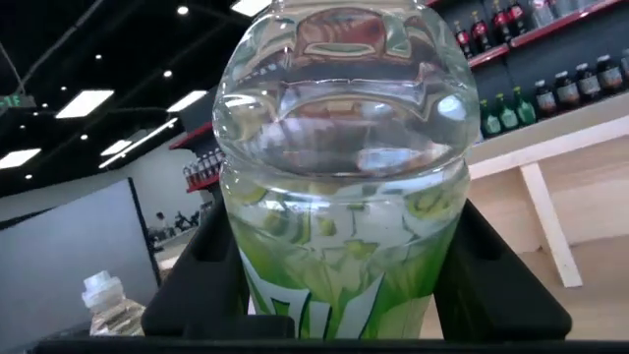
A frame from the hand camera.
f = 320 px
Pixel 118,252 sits 742 millimeters from the camera.
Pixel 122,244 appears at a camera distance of 743 millimeters.
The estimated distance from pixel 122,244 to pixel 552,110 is 1834 millimeters.
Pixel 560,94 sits 1487 millimeters from the camera.
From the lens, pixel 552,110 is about 1545 millimeters away.
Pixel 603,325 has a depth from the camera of 344 millimeters.
